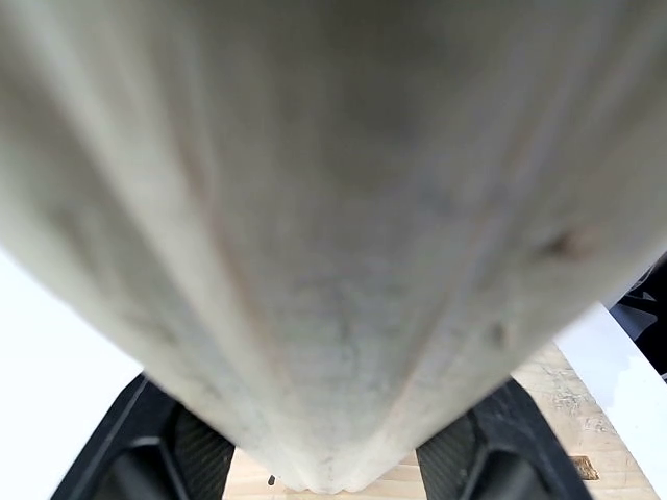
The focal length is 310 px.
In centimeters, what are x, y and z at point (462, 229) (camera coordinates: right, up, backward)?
(1.7, 0.6, -4.3)

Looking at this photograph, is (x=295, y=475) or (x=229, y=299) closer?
(x=229, y=299)

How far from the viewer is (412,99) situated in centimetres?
3.7

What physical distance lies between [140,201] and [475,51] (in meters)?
0.045

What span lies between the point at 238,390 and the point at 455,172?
0.171 ft

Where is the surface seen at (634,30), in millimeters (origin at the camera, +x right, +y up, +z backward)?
(35, 28, -35)

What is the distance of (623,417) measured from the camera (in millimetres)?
238

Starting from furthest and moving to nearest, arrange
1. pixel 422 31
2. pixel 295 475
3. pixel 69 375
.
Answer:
pixel 69 375 > pixel 295 475 > pixel 422 31

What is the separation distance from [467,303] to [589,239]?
0.019 m

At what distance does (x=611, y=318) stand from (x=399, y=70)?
41.4 cm

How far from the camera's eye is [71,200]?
4.7 centimetres

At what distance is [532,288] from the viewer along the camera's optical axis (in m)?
0.048

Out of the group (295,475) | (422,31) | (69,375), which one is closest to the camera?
(422,31)

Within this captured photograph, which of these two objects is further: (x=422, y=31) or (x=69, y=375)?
(x=69, y=375)

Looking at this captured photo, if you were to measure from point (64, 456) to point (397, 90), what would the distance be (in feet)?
0.770

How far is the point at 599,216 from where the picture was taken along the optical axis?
0.145 feet

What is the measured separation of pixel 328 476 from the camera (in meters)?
0.079

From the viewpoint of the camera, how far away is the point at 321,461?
0.074m

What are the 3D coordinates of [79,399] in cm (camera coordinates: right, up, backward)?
(-15.4, -7.7, -19.3)

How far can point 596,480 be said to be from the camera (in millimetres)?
195

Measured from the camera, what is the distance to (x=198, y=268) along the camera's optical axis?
1.84 inches

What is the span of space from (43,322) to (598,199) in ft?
1.019
